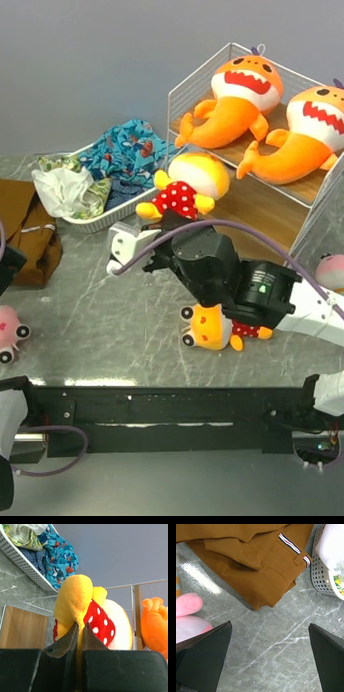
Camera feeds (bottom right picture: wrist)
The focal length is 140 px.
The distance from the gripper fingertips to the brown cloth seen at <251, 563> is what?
roughly 11.0 cm
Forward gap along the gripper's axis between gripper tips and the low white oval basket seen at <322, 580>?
roughly 18.9 cm
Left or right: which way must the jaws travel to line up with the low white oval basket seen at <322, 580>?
right
